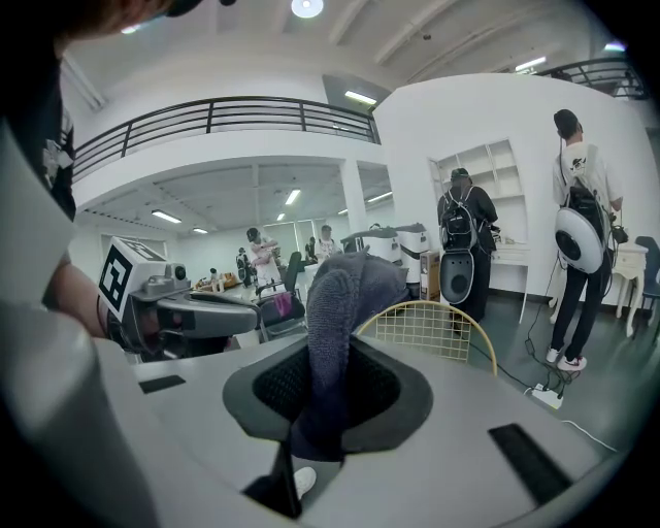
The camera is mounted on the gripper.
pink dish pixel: Not visible
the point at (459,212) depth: 1.06 m
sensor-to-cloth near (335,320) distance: 0.08 m
